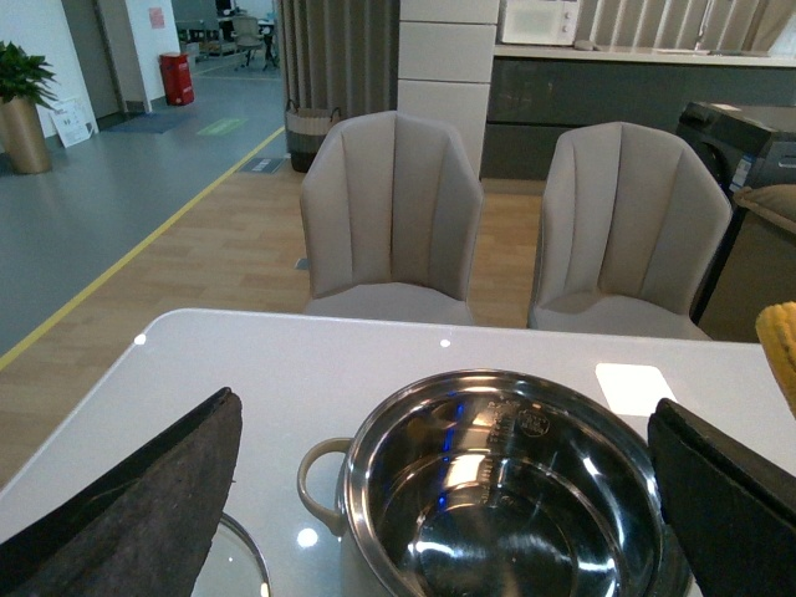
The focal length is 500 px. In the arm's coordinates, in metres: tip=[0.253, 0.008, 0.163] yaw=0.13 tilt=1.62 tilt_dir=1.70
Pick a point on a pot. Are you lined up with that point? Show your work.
Pot: at (498, 379)
Spot straight below the gripper: below the image
Error right in the image ≈ 0.088 m
Error up in the image ≈ 0.278 m
Image right, in the arm's axes = (cos(yaw), sin(yaw)) = (cos(0.13), sin(0.13)) = (0.992, 0.130)
Image up, in the arm's axes = (-sin(yaw), cos(yaw)) = (-0.130, 0.992)
Move = error right * image right + error up * image up = 0.088 * (0.992, 0.130) + 0.278 * (-0.130, 0.992) = (0.051, 0.287) m
New position = tip + move = (0.253, 0.008) + (0.051, 0.287) = (0.304, 0.295) m
Length of the move = sqrt(0.051^2 + 0.287^2) = 0.291 m
Lined up (within 0.02 m)? 0.291 >= 0.02, so no
